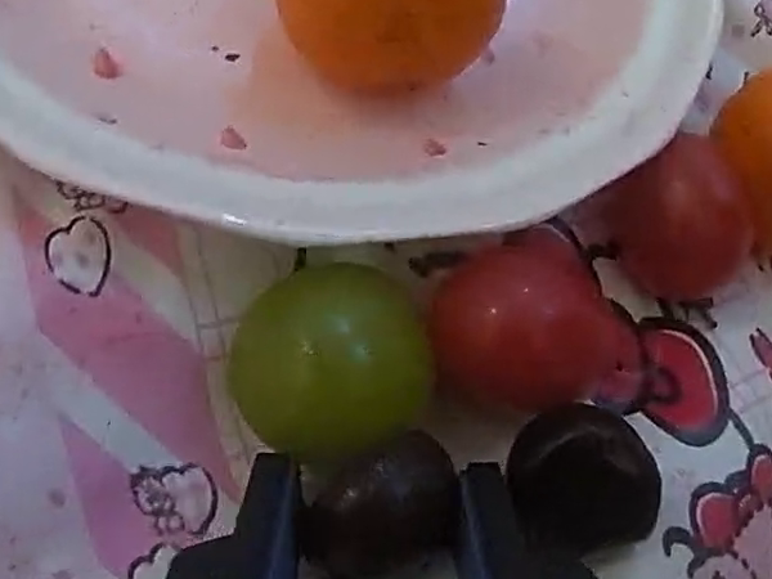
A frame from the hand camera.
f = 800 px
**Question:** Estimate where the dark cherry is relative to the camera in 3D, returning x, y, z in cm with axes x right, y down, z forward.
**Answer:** [0.1, 3.3, 11.1]

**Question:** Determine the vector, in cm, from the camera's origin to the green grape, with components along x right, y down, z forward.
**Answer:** [-0.6, 1.1, 11.8]

